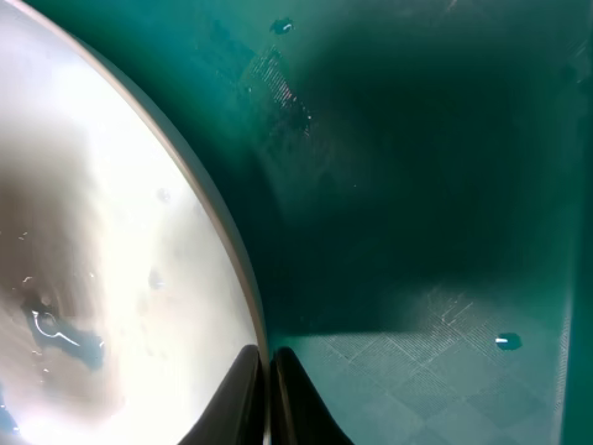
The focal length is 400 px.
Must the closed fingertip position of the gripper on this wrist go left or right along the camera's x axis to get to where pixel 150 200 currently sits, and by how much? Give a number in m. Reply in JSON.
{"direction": "left", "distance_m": 0.031}

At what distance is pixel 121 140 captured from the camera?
98 mm

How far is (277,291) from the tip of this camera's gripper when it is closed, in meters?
0.02

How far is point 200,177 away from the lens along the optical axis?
97 mm

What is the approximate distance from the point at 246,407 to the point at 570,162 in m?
0.07

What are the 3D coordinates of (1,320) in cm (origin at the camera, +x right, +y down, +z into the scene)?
(-10.6, 3.5, 13.5)

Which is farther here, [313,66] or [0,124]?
[0,124]

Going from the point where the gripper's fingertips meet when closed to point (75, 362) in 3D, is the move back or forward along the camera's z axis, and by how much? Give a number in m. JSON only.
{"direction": "forward", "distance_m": 0.037}

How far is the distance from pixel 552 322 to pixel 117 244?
0.11m

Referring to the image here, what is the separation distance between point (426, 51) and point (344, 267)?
0.05 metres

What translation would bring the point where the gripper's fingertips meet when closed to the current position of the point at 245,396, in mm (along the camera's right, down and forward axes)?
(-1, -5, -27)

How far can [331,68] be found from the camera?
0.272ft

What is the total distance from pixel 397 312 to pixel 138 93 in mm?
80

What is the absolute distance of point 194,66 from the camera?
9.0 centimetres

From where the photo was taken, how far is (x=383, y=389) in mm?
105

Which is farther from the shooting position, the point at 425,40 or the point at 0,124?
the point at 0,124

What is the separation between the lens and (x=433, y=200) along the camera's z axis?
87 mm

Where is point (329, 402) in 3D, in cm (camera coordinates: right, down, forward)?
(0.9, 4.9, 11.0)

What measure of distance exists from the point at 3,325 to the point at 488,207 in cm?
15.9

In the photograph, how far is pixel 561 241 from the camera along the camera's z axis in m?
0.08

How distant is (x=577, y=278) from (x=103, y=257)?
0.382 ft

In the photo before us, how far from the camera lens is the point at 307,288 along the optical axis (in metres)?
0.10

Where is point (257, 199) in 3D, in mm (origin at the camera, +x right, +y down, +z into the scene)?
(-9, -5, 96)

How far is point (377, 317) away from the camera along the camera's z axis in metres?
0.10

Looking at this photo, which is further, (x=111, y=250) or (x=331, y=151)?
(x=111, y=250)
